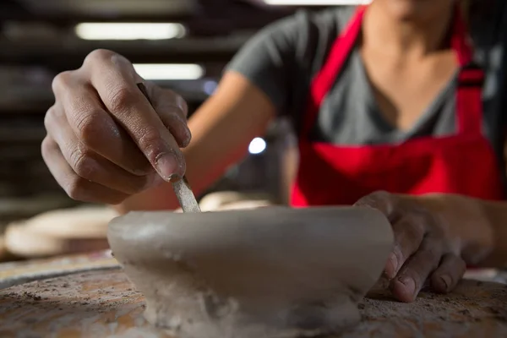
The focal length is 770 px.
The camera's distance to the red apron at <406, 157> comes out to 93 cm.
